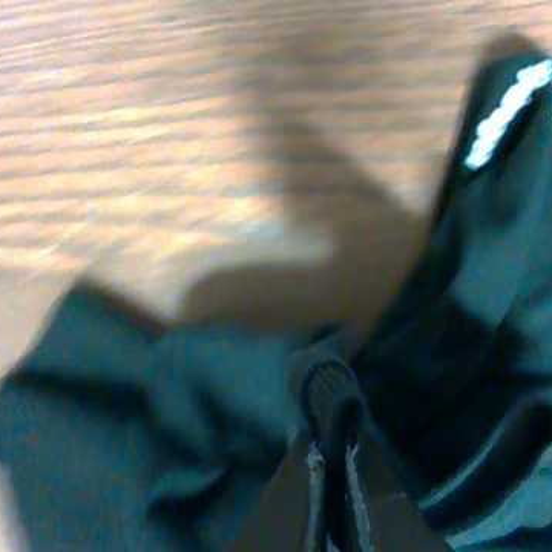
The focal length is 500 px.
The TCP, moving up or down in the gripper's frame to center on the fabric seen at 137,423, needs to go 83 mm down.
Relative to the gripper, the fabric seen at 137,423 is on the left.
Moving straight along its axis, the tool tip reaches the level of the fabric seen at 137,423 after 97 mm.
